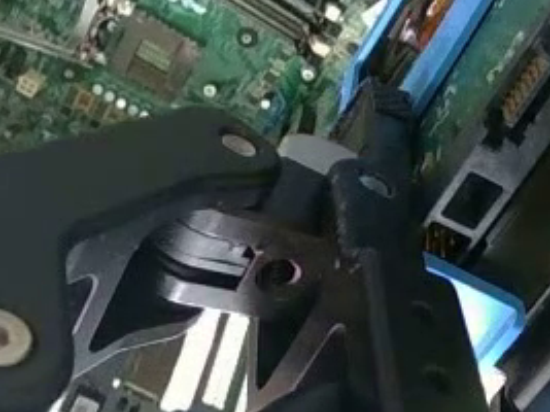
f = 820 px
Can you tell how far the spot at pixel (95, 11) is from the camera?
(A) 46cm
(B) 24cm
A
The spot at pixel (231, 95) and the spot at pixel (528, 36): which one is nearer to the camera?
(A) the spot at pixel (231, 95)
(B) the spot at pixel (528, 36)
B
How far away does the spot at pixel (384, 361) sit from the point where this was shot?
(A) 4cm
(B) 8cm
B
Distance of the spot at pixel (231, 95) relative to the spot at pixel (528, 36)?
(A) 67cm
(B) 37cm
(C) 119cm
B
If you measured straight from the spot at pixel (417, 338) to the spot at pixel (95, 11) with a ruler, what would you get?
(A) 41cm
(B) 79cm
A
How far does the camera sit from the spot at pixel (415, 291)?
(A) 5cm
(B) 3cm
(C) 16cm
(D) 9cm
D
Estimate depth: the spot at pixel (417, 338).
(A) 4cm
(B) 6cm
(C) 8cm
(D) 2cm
C
